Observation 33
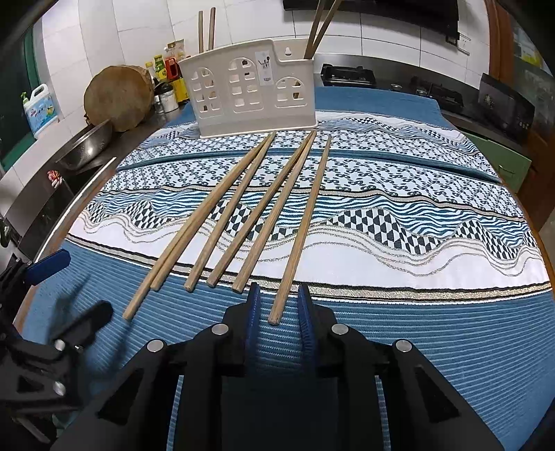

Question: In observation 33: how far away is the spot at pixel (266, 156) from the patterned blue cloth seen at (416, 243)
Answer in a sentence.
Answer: I get 19.4 cm.

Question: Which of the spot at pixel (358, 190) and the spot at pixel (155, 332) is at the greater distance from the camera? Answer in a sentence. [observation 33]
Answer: The spot at pixel (358, 190) lies farther out.

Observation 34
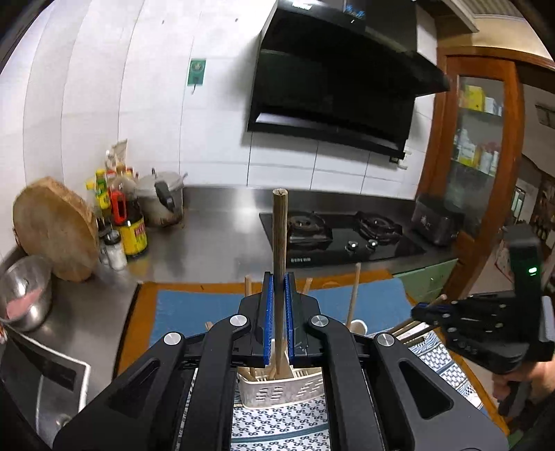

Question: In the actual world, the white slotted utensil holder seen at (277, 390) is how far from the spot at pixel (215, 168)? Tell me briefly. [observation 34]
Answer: approx 91.1 cm

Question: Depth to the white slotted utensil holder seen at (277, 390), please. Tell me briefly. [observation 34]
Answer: 22.0 cm, roughly.

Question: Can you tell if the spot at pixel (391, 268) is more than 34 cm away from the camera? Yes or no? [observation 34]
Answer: Yes

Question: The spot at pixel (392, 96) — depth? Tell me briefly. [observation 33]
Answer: Approximately 36.6 cm.

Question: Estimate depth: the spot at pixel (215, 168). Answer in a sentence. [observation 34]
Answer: It's 93.6 cm away.

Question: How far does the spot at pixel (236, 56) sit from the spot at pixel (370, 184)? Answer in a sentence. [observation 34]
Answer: It comes to 100.3 cm.

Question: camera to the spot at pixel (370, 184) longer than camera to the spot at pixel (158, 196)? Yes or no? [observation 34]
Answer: Yes

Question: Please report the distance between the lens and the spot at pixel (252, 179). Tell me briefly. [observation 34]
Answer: Depth: 100.7 cm.

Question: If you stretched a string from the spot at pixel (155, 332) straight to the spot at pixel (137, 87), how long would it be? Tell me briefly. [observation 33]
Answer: Roughly 80.2 cm.

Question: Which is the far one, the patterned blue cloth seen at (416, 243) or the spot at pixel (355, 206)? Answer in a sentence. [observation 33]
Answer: That would be the spot at pixel (355, 206).

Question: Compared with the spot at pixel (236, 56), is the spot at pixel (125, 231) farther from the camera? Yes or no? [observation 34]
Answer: No

